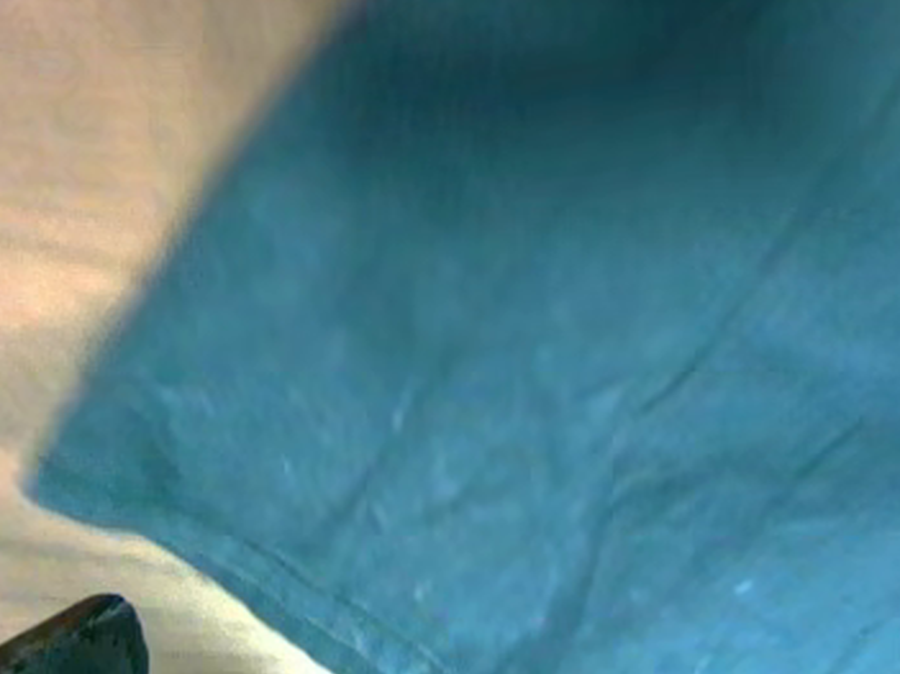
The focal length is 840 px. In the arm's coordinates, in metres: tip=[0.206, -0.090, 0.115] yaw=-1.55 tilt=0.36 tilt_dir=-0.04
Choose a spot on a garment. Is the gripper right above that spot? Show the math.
Garment: at (750, 288)
Spot straight below the gripper: (522, 422)
Error right in the image ≈ 0.059 m
Error up in the image ≈ 0.036 m
Image right, in the arm's axes = (cos(yaw), sin(yaw)) = (cos(-1.55), sin(-1.55)) = (0.021, -1.000)
Image up, in the arm's axes = (-sin(yaw), cos(yaw)) = (1.000, 0.021)
Move = error right × image right + error up × image up = 0.059 × (0.021, -1.000) + 0.036 × (1.000, 0.021) = (0.037, -0.058) m
Goal = tip + move = (0.206, -0.090) + (0.037, -0.058) = (0.243, -0.148) m
Length of the move = √(0.037² + (-0.058)²) = 0.069 m
Lined up (within 0.02 m)? 0.069 ≥ 0.02, so no
